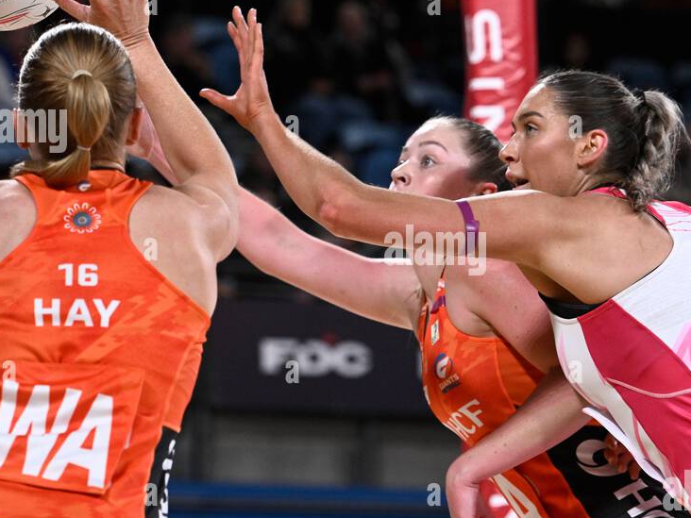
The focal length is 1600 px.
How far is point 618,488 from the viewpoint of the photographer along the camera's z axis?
392cm

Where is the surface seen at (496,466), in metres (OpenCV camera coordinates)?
(0.35, 0.48, 3.70)

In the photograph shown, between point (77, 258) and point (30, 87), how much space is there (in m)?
0.36

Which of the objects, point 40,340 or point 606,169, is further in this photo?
point 606,169

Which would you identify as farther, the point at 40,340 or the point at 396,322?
the point at 396,322

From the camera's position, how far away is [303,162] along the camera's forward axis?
361 cm

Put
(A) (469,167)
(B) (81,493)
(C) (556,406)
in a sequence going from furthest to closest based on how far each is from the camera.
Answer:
(A) (469,167) → (C) (556,406) → (B) (81,493)

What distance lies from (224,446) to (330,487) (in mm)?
841

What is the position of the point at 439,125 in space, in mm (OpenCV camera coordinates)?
(265, -375, 4509)

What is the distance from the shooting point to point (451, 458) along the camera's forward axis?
10.8 metres

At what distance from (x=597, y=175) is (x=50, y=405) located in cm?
139

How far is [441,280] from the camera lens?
165 inches

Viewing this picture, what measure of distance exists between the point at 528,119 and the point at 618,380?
0.70 metres

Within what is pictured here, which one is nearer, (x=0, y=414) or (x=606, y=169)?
(x=0, y=414)

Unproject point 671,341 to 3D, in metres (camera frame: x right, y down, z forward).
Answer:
(0.69, 0.17, 3.36)

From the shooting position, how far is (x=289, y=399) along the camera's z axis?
1030 centimetres

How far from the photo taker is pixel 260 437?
1045cm

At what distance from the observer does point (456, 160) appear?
14.6 ft

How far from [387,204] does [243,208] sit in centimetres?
133

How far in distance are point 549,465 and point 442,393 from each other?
336mm

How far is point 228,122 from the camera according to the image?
39.0 ft

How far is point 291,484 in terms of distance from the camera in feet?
34.1

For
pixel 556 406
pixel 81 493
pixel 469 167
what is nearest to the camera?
pixel 81 493
